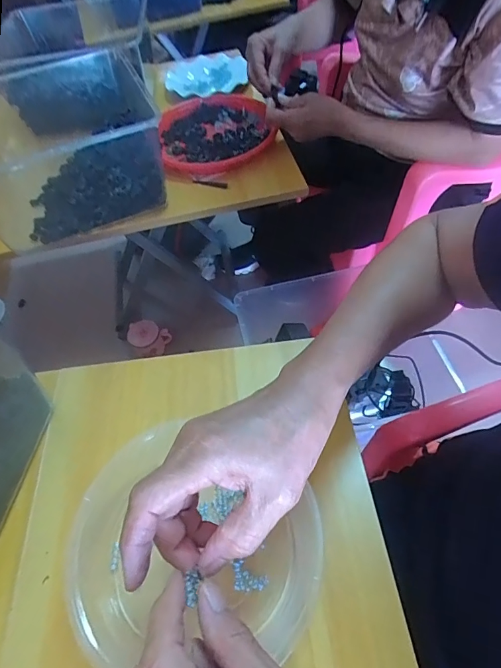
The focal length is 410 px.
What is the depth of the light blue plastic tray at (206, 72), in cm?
96.3
